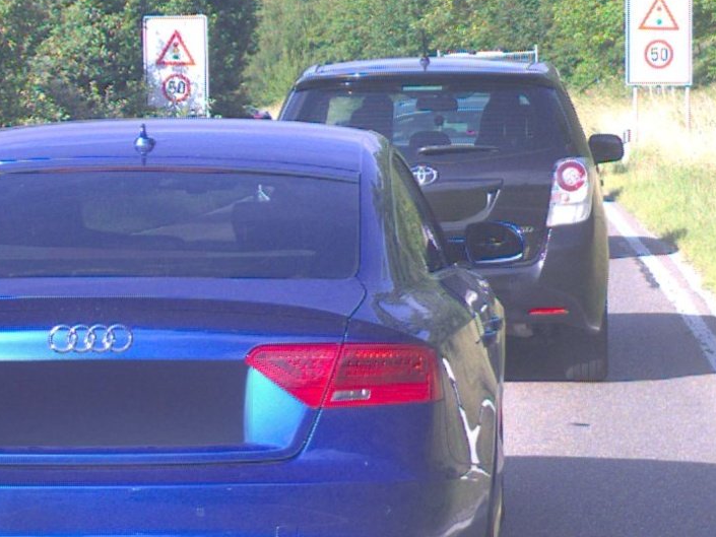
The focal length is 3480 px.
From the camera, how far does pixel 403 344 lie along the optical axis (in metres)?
7.98

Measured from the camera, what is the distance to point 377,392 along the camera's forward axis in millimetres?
7909

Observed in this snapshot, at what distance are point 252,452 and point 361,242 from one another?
554mm

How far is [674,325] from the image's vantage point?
827 inches

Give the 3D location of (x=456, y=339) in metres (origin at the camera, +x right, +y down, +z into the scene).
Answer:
(0.23, 0.17, 8.24)

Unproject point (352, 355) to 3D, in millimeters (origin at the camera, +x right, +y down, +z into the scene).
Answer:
(-10, 195, 7876)

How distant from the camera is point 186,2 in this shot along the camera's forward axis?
7284 cm

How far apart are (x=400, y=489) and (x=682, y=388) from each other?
30.5 feet

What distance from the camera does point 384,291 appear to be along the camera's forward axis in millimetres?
8163

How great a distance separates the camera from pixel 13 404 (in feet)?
25.8

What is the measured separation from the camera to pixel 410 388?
26.0 feet

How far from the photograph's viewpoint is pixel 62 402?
7969 millimetres

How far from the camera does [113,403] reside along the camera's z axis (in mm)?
7884

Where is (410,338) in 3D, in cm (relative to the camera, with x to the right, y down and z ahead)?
(12, 16, 793)

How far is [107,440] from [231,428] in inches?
11.7
